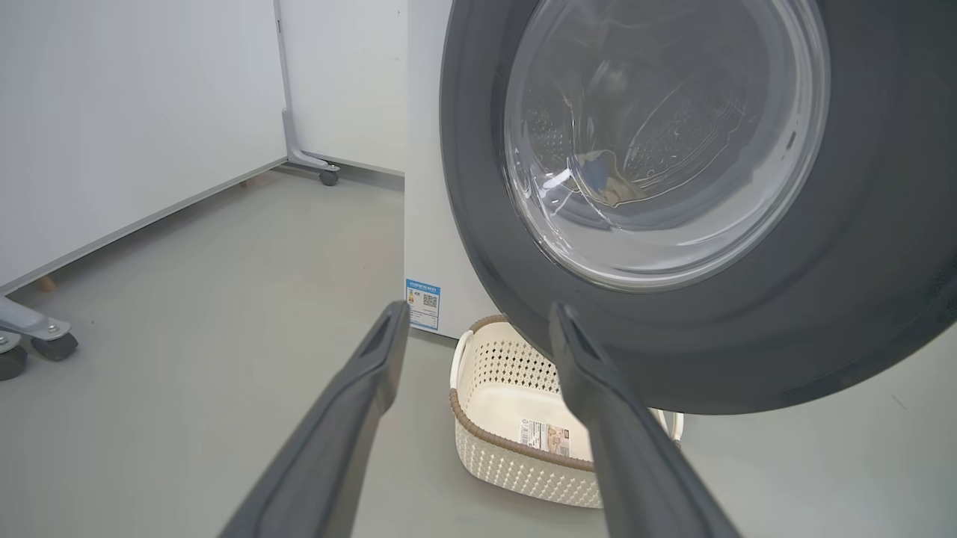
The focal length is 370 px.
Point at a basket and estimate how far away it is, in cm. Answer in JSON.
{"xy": [508, 463], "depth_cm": 42.8}
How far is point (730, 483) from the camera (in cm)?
53.4
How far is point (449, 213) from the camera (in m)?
0.551
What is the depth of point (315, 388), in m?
0.608
